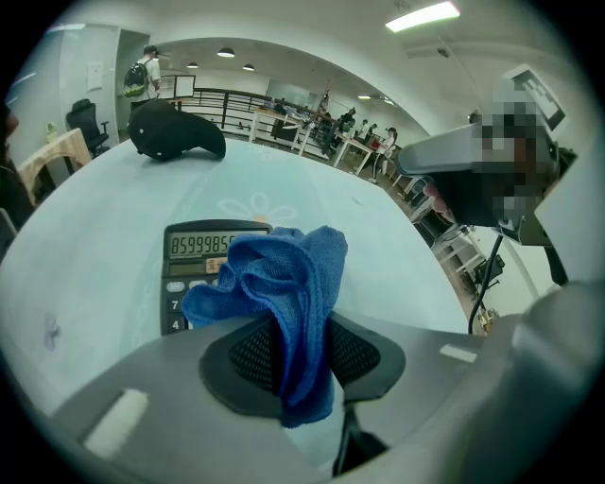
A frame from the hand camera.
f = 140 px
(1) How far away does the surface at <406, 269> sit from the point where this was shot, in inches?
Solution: 11.3 inches
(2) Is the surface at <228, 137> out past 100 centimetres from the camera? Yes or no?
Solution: yes
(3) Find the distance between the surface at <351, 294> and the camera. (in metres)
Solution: 0.196 metres
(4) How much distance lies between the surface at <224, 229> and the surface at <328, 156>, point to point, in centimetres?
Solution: 419.7 centimetres
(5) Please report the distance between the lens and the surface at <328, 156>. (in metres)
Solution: 3.606 metres
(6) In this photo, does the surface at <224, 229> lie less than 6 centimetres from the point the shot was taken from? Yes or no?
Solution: no
